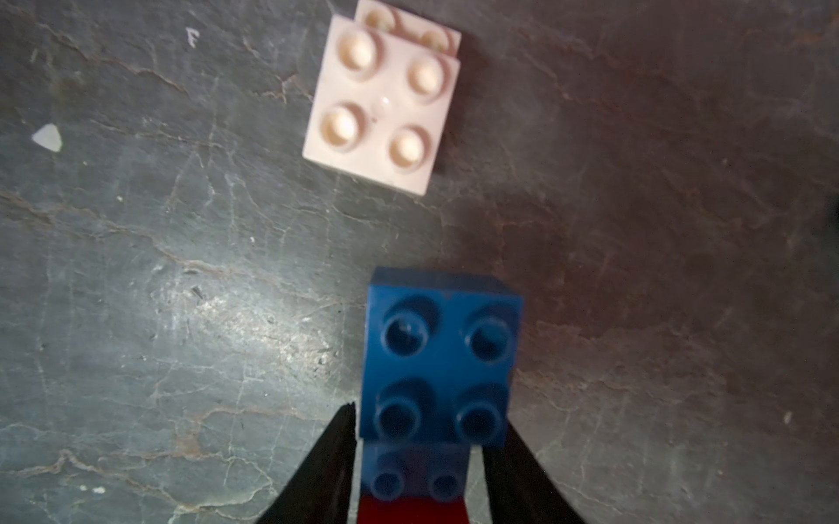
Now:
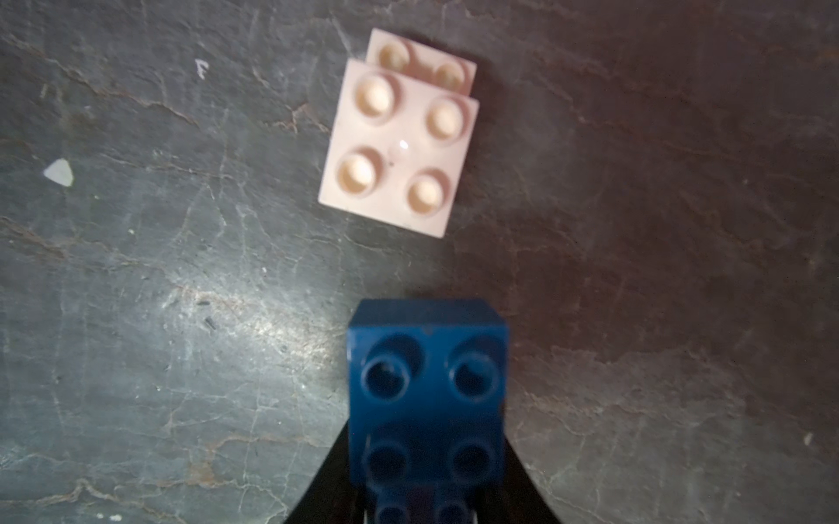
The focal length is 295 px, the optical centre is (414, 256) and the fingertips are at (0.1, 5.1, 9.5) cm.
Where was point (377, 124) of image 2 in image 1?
[361, 79]
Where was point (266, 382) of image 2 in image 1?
[253, 353]
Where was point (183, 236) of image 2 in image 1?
[171, 204]
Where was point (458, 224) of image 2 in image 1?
[444, 197]
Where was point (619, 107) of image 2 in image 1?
[602, 85]
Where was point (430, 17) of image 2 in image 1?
out of view
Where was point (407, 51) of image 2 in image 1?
[392, 17]
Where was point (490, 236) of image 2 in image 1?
[476, 210]
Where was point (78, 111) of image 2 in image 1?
[68, 76]
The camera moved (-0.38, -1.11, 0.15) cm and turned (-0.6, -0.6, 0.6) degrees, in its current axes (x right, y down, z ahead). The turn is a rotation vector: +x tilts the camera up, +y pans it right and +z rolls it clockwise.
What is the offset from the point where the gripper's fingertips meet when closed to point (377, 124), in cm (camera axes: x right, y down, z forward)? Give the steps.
Same point in image 1: (361, 79)
Lens distortion: small
Without the rotation = (361, 79) rotated by (0.6, 0.6, -0.6) degrees = (362, 76)
Parallax in y = 76 - 124 = -48 px
Pixels from centre = 76 - 256 = -180 px
Depth = (focal length · move down - pixels from centre · move ahead) / parallax = (295 · (-1.11) - (-180) · 0.15) / (-48) = (-327.45 - (-27)) / (-48) = -300.45 / (-48) = 6.3 cm
Right of the camera ≈ -0.8 cm
Down from the camera ≈ -2.6 cm
From the fingertips = (right, down, depth) - fingertips = (-0.8, -2.6, 6.3) - (0.1, 5.1, 9.5) = (-0.9, -7.7, -3.2) cm
If I closed now, would that point be between the fingertips? no
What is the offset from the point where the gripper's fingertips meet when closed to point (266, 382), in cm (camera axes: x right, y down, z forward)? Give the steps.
Same point in image 1: (253, 353)
Lens distortion: small
Without the rotation = (253, 353) rotated by (0.6, 0.6, -0.6) degrees = (259, 351)
Parallax in y = 351 - 382 = -31 px
Pixels from centre = 351 - 256 = 95 px
Depth = (focal length · move down - pixels from centre · move ahead) / parallax = (295 · (-1.11) - 95 · 0.15) / (-31) = (-327.45 - 14.25) / (-31) = -341.7 / (-31) = 11.0 cm
Right of the camera ≈ -5.5 cm
Down from the camera ≈ 4.4 cm
From the fingertips = (right, down, depth) - fingertips = (-5.5, 4.4, 11.0) - (0.1, 5.1, 9.5) = (-5.6, -0.7, 1.5) cm
If I closed now, would that point be between the fingertips? no
